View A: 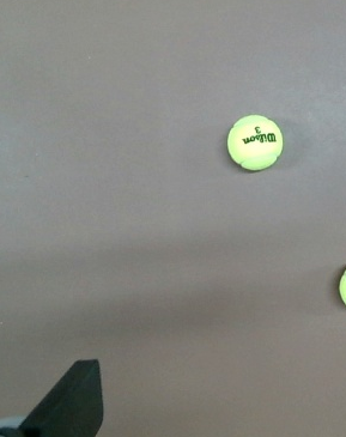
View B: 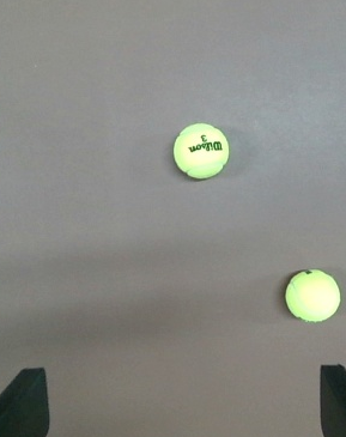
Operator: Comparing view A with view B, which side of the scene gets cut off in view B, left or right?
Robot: left
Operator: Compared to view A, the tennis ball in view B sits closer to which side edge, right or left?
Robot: left
